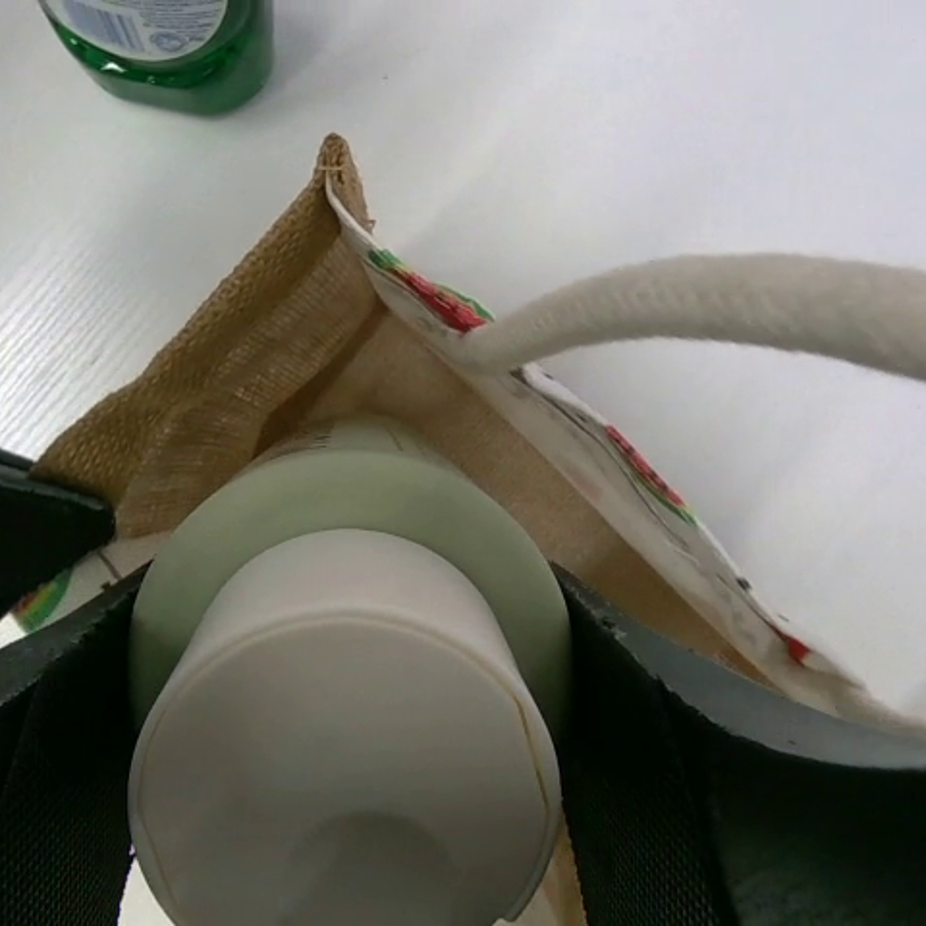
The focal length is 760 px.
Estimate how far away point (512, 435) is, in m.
0.313
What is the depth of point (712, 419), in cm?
31.8
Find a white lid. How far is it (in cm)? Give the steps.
Location: (344, 762)
Endpoints: (143, 728), (544, 728)
Apparent size = 544 - 143 = 401 px
True size ≈ 4.4 cm
Distance from the camera = focal length · true size / apparent size = 760 · 4.4 / 401 = 8.3 cm
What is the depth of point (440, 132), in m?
0.315
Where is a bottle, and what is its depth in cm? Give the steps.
Location: (190, 56)
Endpoints: (76, 56), (271, 56)
Apparent size = 271 - 76 = 195 px
True size ≈ 7.3 cm
Distance from the camera = focal length · true size / apparent size = 760 · 7.3 / 195 = 28.5 cm
